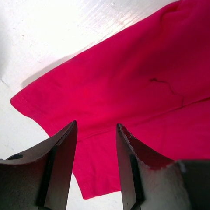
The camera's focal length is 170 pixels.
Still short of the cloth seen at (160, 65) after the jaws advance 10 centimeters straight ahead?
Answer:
Nope.
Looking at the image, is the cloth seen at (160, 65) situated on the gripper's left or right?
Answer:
right
